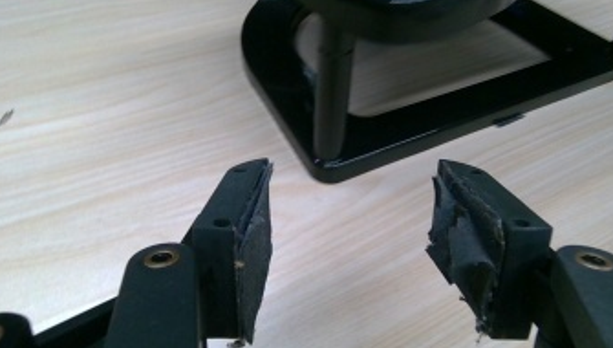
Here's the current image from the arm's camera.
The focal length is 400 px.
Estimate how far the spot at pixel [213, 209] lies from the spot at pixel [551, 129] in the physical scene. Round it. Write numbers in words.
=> twenty-five centimetres
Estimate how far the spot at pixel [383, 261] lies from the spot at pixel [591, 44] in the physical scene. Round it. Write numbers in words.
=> twenty-six centimetres
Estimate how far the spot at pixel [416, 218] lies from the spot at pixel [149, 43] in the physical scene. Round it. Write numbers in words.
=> twenty-five centimetres
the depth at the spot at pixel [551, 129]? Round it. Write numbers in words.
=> twenty-five centimetres
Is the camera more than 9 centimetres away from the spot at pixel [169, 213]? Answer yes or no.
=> yes
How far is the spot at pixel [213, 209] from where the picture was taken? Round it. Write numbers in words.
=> eight centimetres
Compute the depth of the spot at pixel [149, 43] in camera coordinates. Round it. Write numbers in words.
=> thirty-two centimetres
